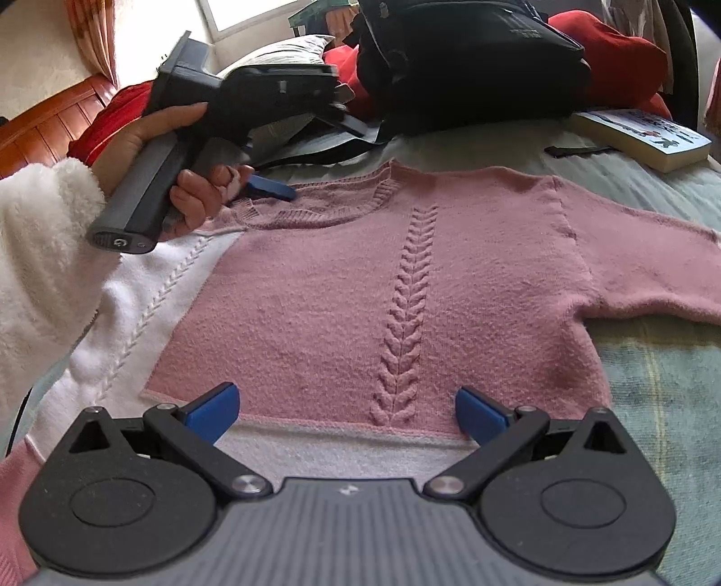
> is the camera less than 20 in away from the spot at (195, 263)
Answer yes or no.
Yes.
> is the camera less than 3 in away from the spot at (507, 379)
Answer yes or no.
No.
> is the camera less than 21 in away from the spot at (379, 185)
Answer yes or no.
Yes.
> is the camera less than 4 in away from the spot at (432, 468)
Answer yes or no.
No.
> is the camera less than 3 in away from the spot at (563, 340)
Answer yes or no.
No.
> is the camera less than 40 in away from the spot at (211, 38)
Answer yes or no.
No.
